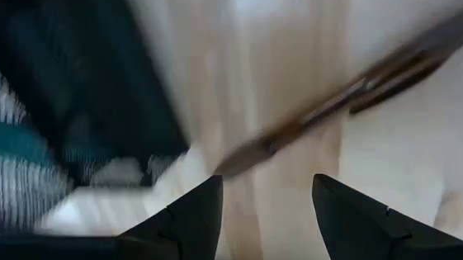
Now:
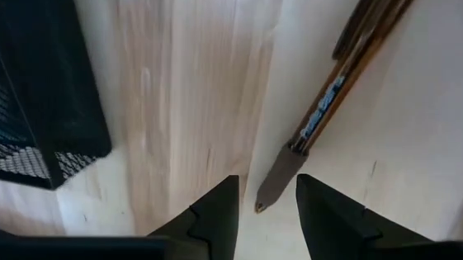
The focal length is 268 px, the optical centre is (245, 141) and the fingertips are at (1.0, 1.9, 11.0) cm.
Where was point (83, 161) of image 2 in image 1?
[165, 162]
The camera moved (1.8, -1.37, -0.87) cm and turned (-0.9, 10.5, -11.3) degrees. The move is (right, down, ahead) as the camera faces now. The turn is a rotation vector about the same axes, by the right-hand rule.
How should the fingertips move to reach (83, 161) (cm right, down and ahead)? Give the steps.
Match in image 1: (165, 162)
Lens distortion: small
Corrected for the turn = (165, 162) rotated by (0.9, -10.5, 11.3) degrees = (106, 137)
Disparity in y = 137 − 161 = -24 px
Pixels from centre = 137 − 141 = -4 px
Depth = (focal length × move down − pixels from centre × move ahead) / disparity = (268 × (-1.37) − (-4) × (-0.87)) / (-24) = (-367.16 − 3.48) / (-24) = -370.64 / (-24) = 15.4 cm
Right of the camera = (x − centre x) × depth / focal length = (83 − 245) × 15.4 / 268 = -9.3 cm
Down from the camera = (y − centre y) × depth / focal length = (161 − 141) × 15.4 / 268 = 1.1 cm
Offset = (right, down, depth) − fingertips = (-9.3, 1.1, 15.4) − (1.0, 1.9, 11.0) = (-10.3, -0.8, 4.4) cm
Is that point where the fingertips would close? no
